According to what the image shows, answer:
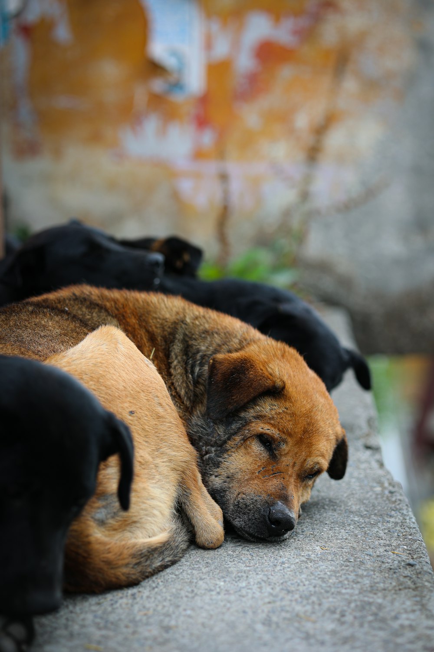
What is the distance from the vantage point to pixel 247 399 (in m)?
3.39

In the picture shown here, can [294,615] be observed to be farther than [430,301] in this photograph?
No

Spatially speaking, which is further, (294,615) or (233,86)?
(233,86)

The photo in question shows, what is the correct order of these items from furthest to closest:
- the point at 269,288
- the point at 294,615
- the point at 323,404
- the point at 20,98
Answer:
the point at 20,98, the point at 269,288, the point at 323,404, the point at 294,615

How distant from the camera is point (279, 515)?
10.4ft

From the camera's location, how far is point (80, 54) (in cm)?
885

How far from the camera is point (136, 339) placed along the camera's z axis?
12.9 feet

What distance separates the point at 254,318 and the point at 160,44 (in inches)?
204

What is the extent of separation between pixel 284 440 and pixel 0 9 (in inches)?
276

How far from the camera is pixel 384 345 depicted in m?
9.95

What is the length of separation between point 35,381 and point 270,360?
1728 mm

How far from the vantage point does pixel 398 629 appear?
2.37 m

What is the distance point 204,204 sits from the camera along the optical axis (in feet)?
30.9

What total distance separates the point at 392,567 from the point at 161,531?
1066 mm

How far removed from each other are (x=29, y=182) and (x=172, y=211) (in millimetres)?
2098

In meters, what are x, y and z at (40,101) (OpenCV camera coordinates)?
(-2.48, -3.14, 8.91)

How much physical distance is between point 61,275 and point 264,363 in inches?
113

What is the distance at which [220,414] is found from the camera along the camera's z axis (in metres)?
3.44

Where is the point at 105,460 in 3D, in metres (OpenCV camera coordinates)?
(-0.45, 0.55, 2.59)

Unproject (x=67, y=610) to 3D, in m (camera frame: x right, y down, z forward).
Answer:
(-0.59, 1.11, 2.49)

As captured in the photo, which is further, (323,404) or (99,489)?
(323,404)

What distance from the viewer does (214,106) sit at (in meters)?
9.12

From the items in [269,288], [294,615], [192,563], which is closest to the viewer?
[294,615]
